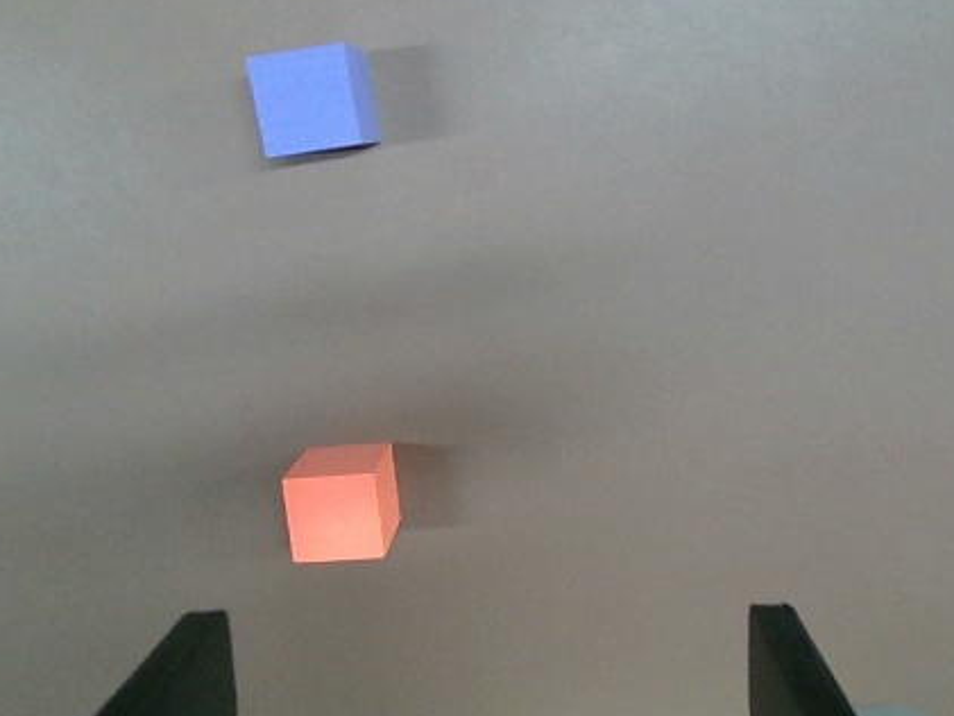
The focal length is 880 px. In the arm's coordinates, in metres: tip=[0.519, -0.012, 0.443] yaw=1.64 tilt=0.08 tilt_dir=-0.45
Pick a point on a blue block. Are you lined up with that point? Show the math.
Blue block: pixel (313, 100)
Where the gripper would land: (552, 269)
Offset right in the picture ≈ -0.140 m
Offset up in the picture ≈ 0.112 m
Picture right, in the arm's axes = (cos(yaw), sin(yaw)) = (cos(1.64), sin(1.64)) = (-0.069, 0.998)
Picture up, in the arm's axes = (-sin(yaw), cos(yaw)) = (-0.998, -0.069)
Move = offset right * picture right + offset up * picture up = -0.140 * (-0.069, 0.998) + 0.112 * (-0.998, -0.069) = (-0.102, -0.147) m
New position = tip + move = (0.519, -0.012) + (-0.102, -0.147) = (0.417, -0.159) m
Distance to move = sqrt((-0.102)^2 + (-0.147)^2) = 0.179 m
Lined up (within 0.02 m)? 0.179 >= 0.02, so no
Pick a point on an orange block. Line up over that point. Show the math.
Orange block: pixel (341, 490)
Where the gripper would land: (552, 269)
Offset right in the picture ≈ -0.140 m
Offset up in the picture ≈ -0.136 m
Picture right, in the arm's axes = (cos(yaw), sin(yaw)) = (cos(1.64), sin(1.64)) = (-0.069, 0.998)
Picture up, in the arm's axes = (-sin(yaw), cos(yaw)) = (-0.998, -0.069)
Move = offset right * picture right + offset up * picture up = -0.140 * (-0.069, 0.998) + (-0.136) * (-0.998, -0.069) = (0.145, -0.130) m
New position = tip + move = (0.519, -0.012) + (0.145, -0.130) = (0.664, -0.142) m
Distance to move = sqrt(0.145^2 + (-0.130)^2) = 0.195 m
Lined up before moving (within 0.02 m)? 0.195 >= 0.02, so no
